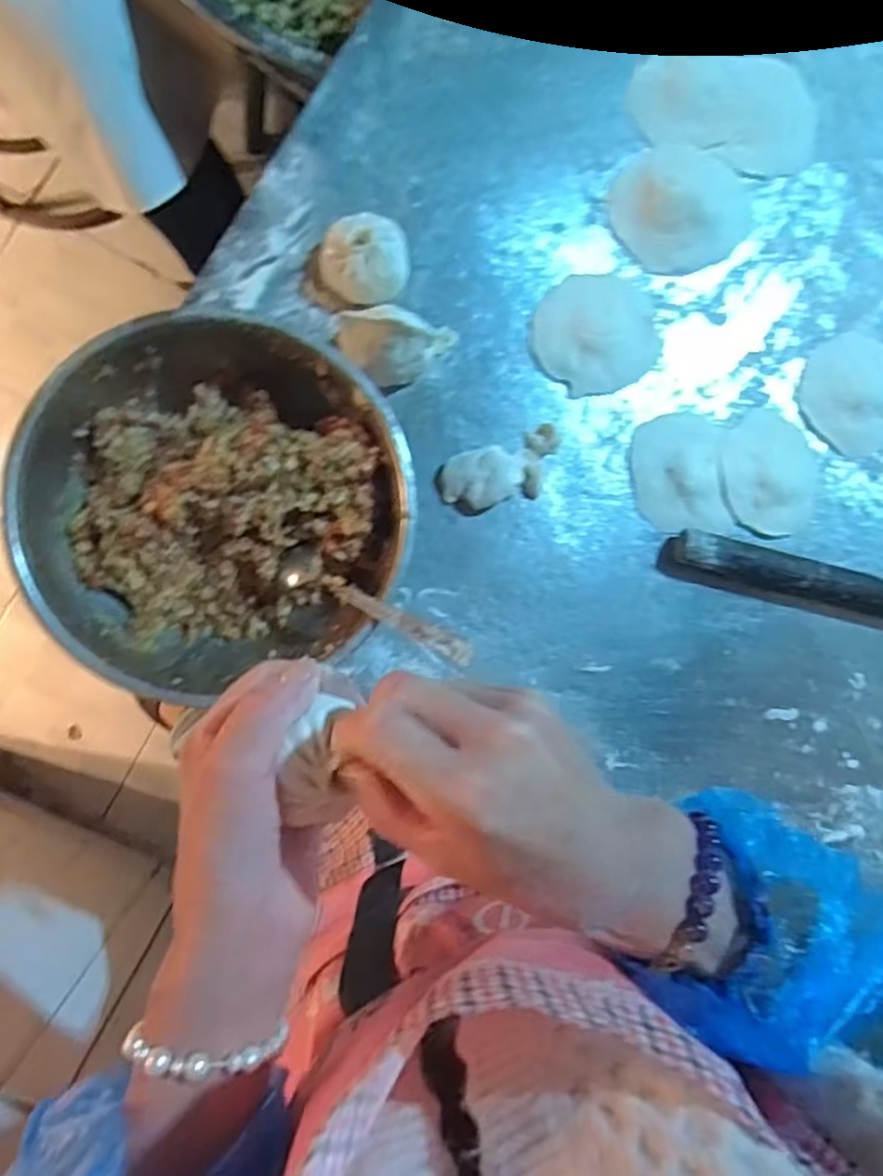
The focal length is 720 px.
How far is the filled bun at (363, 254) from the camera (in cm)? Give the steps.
Opposite edges: (363, 212), (363, 307)
Real size parallel to the image plane ≈ 6.8 cm
Apparent size = 307 − 212 = 95 px
Depth = focal length × real size / apparent size = 720 × 6.8 / 95 = 51.5 cm
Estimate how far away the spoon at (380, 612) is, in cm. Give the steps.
Opposite edges: (280, 562), (470, 648)
Real size parallel to the image plane ≈ 13.0 cm
Apparent size = √((470 − 280)² + (648 − 562)²) = 209 px
Depth = focal length × real size / apparent size = 720 × 13.0 / 209 = 44.8 cm
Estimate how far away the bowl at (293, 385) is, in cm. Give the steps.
Opposite edges: (0, 508), (415, 508)
Real size parallel to the image plane ≈ 27.3 cm
Apparent size = 415 − 0 = 415 px
Depth = focal length × real size / apparent size = 720 × 27.3 / 415 = 47.4 cm
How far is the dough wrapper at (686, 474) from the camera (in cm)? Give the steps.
Opposite edges: (677, 413), (677, 533)
Real size parallel to the image plane ≈ 9.3 cm
Apparent size = 533 − 413 = 120 px
Depth = focal length × real size / apparent size = 720 × 9.3 / 120 = 55.8 cm
